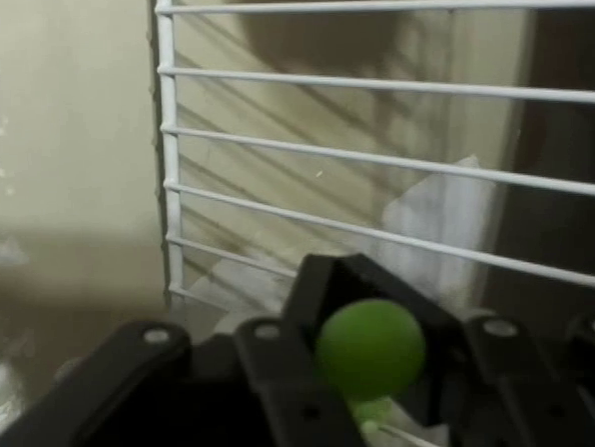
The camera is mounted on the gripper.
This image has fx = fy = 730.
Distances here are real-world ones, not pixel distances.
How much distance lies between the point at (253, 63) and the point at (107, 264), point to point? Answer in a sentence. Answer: In the real scene, the point at (253, 63) and the point at (107, 264) are separated by 14.4 cm, point to point.
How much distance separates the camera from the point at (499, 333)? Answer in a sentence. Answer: From the lens, the point at (499, 333) is about 12.8 cm away.
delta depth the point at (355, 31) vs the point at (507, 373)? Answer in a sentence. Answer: Subtracting the depth of the point at (507, 373) from that of the point at (355, 31) gives 36.8 cm.
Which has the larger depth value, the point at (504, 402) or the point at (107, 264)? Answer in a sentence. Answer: For the point at (504, 402) versus the point at (107, 264), the deeper object is the point at (107, 264).
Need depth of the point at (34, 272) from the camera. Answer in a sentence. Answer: The camera is separated from the point at (34, 272) by 31.2 cm.
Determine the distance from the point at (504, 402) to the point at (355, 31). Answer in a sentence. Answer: The segment joining the point at (504, 402) and the point at (355, 31) has a length of 40.7 cm.
